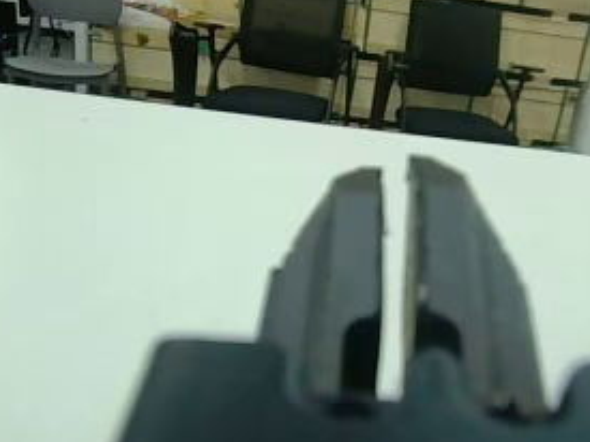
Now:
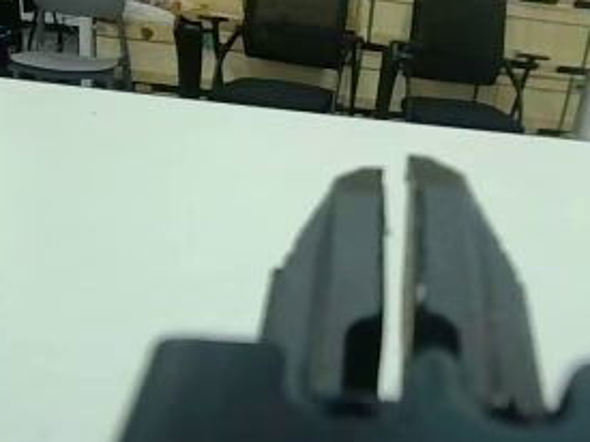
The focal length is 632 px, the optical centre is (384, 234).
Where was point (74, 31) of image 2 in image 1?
[69, 36]
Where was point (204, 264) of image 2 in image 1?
[189, 273]
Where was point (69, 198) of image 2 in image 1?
[56, 204]
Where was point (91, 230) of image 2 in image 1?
[76, 237]
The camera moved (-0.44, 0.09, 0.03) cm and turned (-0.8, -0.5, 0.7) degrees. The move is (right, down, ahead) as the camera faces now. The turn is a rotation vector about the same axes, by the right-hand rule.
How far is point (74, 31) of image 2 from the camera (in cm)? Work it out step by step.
Match in image 1: (69, 36)
Lens distortion: small
With the camera's turn undone = (69, 36) rotated by (0.8, 0.5, -0.7) degrees = (72, 31)
Shift in x = 72 - 74 = -2 px, too small to triangulate
Depth by eye ~ 258.6 cm
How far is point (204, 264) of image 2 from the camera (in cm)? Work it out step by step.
Match in image 1: (189, 273)
Lens distortion: small
With the camera's turn undone = (189, 273) rotated by (0.8, 0.5, -0.7) degrees = (196, 266)
Shift in x = 196 - 204 = -8 px, too small to triangulate
Depth by eye ~ 32.2 cm
